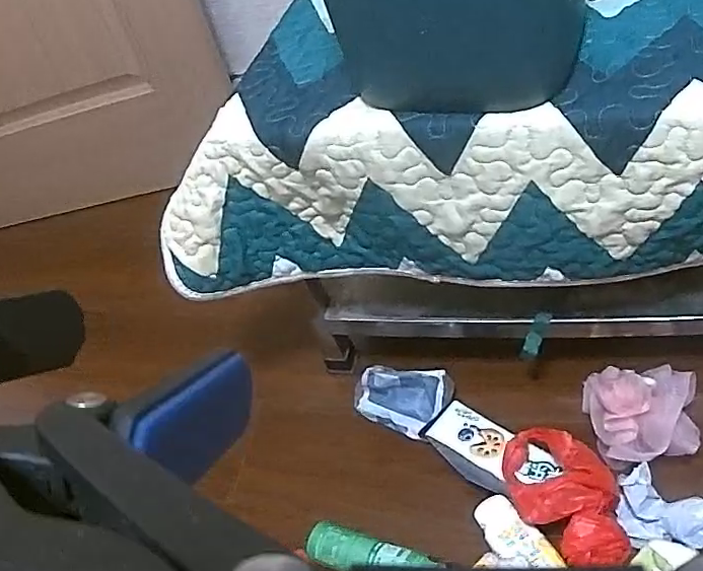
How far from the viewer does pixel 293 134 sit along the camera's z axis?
26.56 inches

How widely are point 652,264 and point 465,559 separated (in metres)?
0.365

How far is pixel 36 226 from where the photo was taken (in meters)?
1.420

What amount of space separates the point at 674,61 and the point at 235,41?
0.837 metres

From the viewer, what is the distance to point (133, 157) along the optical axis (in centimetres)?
130.8

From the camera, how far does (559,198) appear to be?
62.6cm

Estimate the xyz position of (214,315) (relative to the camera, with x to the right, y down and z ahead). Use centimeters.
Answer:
(-20.4, 4.8, 111.2)

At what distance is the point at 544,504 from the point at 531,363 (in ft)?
0.798

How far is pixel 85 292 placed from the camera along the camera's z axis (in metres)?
1.238

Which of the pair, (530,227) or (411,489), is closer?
(530,227)

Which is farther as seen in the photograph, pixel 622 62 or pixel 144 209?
pixel 144 209

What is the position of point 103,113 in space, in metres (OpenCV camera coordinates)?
(-0.436, -0.280, 1.235)

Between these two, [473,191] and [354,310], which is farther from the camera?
[354,310]

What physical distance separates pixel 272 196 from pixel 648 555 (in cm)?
50.9

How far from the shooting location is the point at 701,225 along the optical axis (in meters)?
0.616

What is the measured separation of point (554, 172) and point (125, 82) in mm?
840

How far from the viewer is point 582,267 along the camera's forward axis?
26.79 inches

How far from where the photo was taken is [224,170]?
2.364 ft

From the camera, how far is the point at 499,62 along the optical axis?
22.27 inches

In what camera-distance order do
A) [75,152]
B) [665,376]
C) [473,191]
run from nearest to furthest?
[473,191] → [665,376] → [75,152]

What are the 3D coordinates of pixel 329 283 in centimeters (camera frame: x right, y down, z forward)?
(-2.7, -0.2, 92.1)

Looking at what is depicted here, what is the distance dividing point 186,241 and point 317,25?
273 mm

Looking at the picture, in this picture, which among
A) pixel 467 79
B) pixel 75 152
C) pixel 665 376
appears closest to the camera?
pixel 467 79
